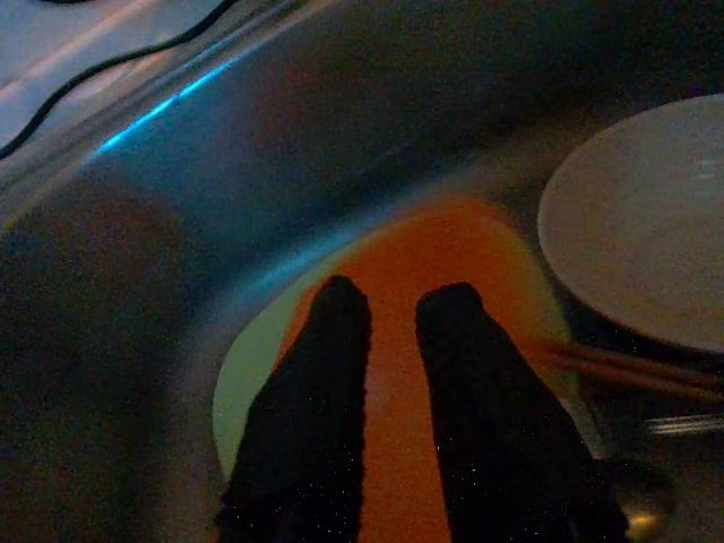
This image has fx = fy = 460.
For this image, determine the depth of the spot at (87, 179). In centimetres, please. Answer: 27.8 centimetres.
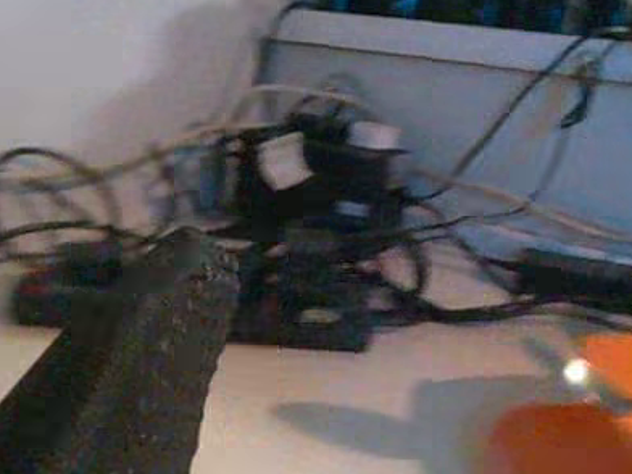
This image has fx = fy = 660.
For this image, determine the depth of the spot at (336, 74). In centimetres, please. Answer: 74.1 centimetres.
